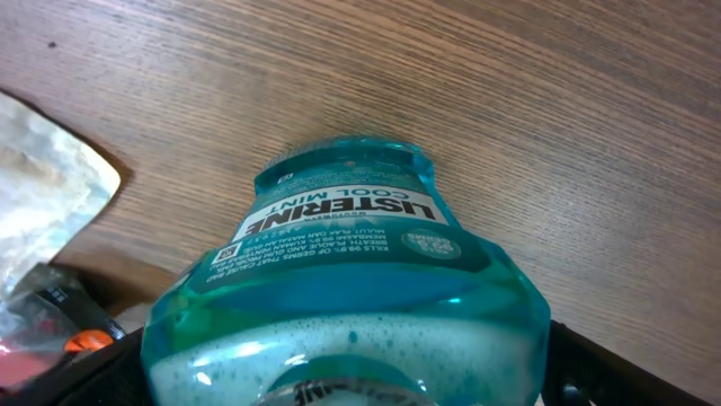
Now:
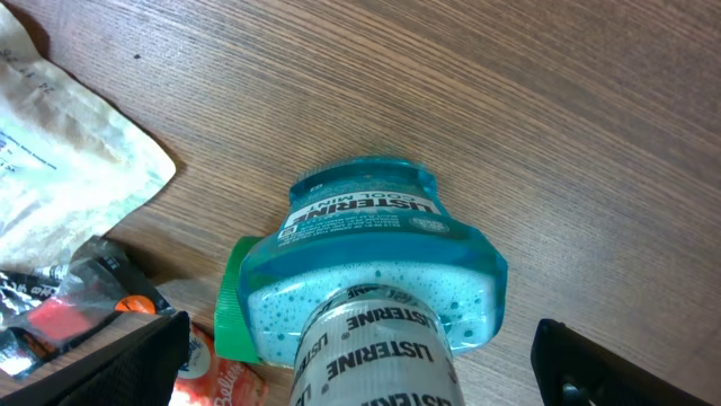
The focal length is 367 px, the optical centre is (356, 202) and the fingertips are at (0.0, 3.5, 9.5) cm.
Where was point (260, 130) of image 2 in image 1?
[215, 122]
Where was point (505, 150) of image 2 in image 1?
[509, 120]
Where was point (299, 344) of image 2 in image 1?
out of view
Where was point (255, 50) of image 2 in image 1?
[196, 24]
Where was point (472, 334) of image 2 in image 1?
out of view
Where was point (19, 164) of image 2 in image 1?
out of view
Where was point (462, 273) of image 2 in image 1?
[482, 333]
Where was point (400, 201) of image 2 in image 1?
[389, 200]
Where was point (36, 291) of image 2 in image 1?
out of view
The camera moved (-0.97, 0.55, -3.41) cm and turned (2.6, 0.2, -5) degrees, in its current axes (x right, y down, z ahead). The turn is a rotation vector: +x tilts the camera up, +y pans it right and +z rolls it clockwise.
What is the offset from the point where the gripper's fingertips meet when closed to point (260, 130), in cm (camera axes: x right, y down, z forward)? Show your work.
Same point in image 1: (215, 122)
Lens distortion: small
Corrected for the turn = (215, 122) rotated by (-2.6, -0.2, 5) degrees = (222, 127)
Shift in x = 222 - 260 = -38 px
Pixels from centre = 222 - 356 = -134 px
Depth = (focal length × move right - pixels from centre × move ahead) / shift = (367 × (-0.97) - (-134) × (-3.41)) / (-38) = (-355.99 - 456.94) / (-38) = -812.93 / (-38) = 21.4 cm
Right of the camera = (x - centre x) × depth / focal length = (260 - 356) × 21.4 / 367 = -5.6 cm
Down from the camera = (y - centre y) × depth / focal length = (130 - 202) × 21.4 / 367 = -4.2 cm
Offset = (right, down, depth) - fingertips = (-5.6, -4.2, 21.4) - (0.0, 3.5, 9.5) = (-5.6, -7.7, 11.9) cm
Between the fingers? no
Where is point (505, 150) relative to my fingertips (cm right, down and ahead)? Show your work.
Same point in image 1: (509, 120)
Lens distortion: small
Corrected for the turn = (509, 120) rotated by (-2.6, -0.2, 5) degrees = (512, 151)
Shift in x = 512 - 505 = 7 px, too small to triangulate
Depth by eye ≈ 21.5 cm
Right of the camera = (x - centre x) × depth / focal length = (505 - 356) × 21.5 / 367 = 8.7 cm
Down from the camera = (y - centre y) × depth / focal length = (150 - 202) × 21.5 / 367 = -3.0 cm
Offset = (right, down, depth) - fingertips = (8.7, -3.0, 21.5) - (0.0, 3.5, 9.5) = (8.7, -6.5, 12.0) cm
Between the fingers? no
